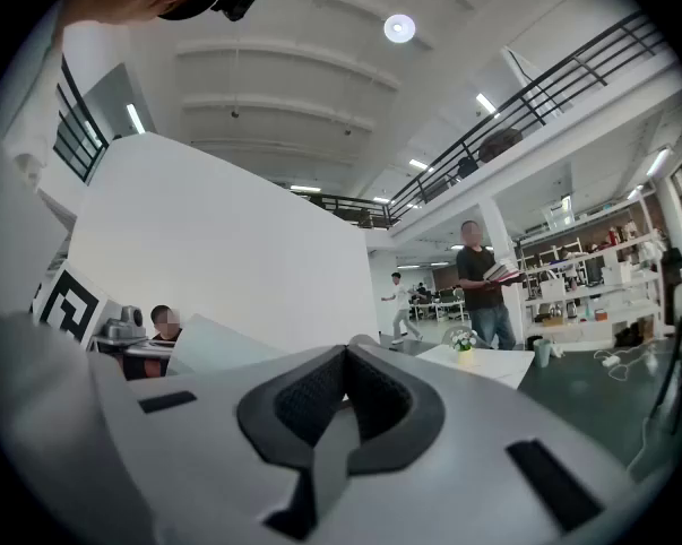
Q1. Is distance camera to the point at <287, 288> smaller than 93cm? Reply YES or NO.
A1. NO.

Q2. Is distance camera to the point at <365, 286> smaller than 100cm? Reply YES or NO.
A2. NO.

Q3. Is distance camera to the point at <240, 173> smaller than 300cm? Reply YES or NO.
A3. YES.

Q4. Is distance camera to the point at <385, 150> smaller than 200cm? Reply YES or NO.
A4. NO.

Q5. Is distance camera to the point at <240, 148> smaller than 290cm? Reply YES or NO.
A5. NO.

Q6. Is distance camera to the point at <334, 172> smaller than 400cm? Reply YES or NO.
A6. NO.

